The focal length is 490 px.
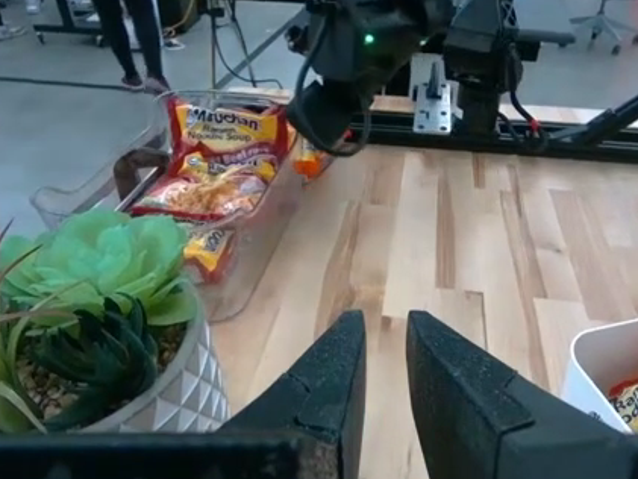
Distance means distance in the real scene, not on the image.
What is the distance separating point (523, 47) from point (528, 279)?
2.144 ft

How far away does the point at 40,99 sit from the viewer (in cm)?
321.1

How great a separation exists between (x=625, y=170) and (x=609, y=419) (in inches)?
18.43

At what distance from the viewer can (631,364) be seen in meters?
0.302

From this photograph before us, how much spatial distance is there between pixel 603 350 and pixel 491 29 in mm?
395

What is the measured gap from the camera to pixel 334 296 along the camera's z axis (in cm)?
43.8

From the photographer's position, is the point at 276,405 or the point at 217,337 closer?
the point at 276,405

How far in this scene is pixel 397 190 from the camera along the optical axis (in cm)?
57.9

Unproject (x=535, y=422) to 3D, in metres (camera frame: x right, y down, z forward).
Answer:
(0.027, 0.022, 0.059)

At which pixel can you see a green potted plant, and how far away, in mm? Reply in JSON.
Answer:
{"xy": [81, 294], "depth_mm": 211}

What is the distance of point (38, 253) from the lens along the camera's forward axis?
0.796 feet

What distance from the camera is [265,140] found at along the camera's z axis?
525mm

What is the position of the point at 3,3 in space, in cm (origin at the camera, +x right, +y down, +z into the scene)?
(-305.8, -228.8, 489.8)

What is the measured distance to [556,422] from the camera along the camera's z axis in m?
0.058

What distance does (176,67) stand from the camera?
355.7 cm

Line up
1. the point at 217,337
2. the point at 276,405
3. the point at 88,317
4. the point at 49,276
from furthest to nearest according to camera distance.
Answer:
the point at 217,337
the point at 49,276
the point at 88,317
the point at 276,405

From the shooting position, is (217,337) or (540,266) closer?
(217,337)

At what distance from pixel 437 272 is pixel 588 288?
137mm
